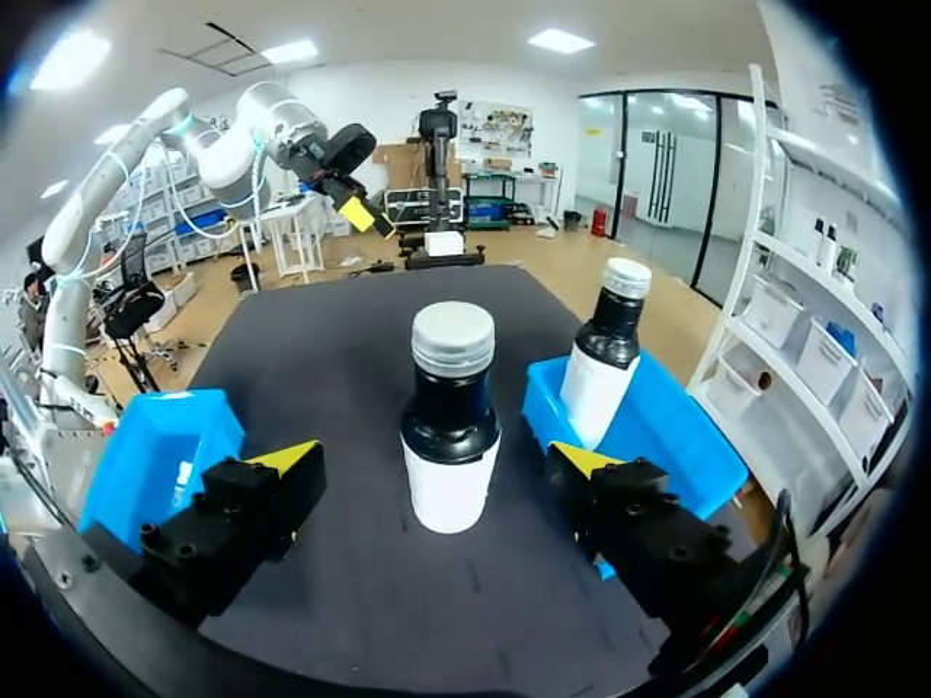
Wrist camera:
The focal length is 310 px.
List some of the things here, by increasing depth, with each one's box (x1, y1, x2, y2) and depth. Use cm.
black bottle: [400, 302, 500, 534]; 16.1 cm
black bottle: [560, 257, 652, 449]; 23.1 cm
blue plastic bin: [522, 352, 748, 519]; 30.5 cm
black trash can: [230, 263, 260, 294]; 205.4 cm
white storage bin: [195, 237, 215, 257]; 316.2 cm
cardboard box: [372, 143, 461, 189]; 339.9 cm
red fire extinguisher: [591, 208, 608, 237]; 376.0 cm
black trash can: [564, 211, 582, 231]; 388.6 cm

